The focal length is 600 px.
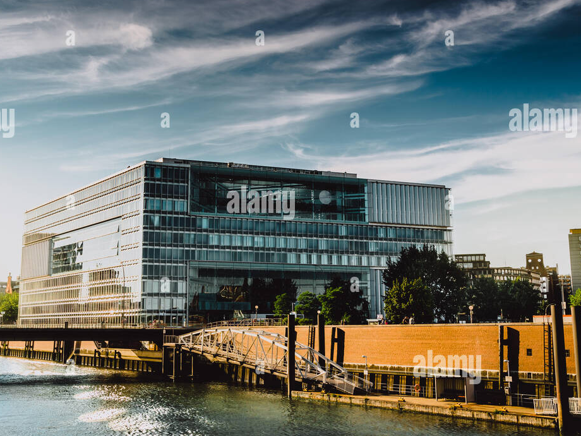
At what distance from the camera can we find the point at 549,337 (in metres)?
47.1

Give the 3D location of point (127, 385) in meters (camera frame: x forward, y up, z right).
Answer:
(75.44, -21.32, -20.75)

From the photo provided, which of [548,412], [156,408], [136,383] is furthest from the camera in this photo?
[136,383]

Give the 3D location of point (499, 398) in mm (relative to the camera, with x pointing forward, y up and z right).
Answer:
(49215, -14584, 16871)

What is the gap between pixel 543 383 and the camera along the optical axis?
154 feet

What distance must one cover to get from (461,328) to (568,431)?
1600 cm

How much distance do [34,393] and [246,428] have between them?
113 ft

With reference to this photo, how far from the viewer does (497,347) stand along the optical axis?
169ft

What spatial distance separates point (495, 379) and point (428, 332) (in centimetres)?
881

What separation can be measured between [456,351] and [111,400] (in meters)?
34.1

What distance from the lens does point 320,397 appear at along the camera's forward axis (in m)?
58.1

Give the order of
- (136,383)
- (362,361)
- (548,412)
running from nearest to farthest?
(548,412), (362,361), (136,383)

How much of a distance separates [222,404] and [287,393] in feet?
30.6

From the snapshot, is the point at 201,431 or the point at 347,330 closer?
the point at 201,431

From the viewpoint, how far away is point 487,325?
5254cm

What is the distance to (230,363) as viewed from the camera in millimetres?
74179

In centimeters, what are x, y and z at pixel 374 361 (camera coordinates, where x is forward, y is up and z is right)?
(6423, -1523, 886)

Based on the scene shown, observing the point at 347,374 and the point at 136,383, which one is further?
the point at 136,383

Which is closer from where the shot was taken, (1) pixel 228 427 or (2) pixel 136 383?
(1) pixel 228 427

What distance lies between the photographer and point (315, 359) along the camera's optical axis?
6935 cm

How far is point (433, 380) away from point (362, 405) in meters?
6.88

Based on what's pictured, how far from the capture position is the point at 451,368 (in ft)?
180

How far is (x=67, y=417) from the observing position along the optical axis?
4900 cm
